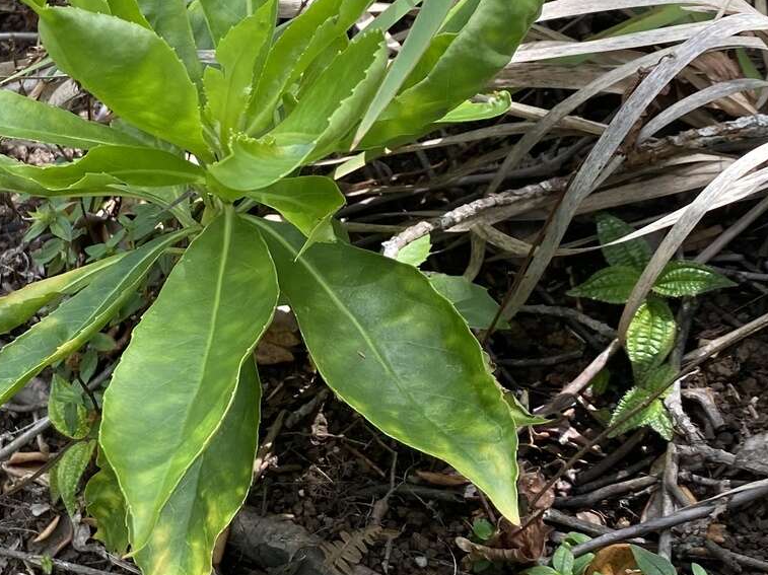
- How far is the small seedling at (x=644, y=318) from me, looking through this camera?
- 24.7 in
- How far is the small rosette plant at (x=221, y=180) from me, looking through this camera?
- 21.6 in
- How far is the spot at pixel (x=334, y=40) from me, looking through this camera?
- 21.9 in
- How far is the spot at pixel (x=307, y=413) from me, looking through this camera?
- 26.4 in
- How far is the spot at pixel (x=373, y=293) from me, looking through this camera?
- 22.2 in
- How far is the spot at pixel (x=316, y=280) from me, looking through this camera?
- 22.7 in
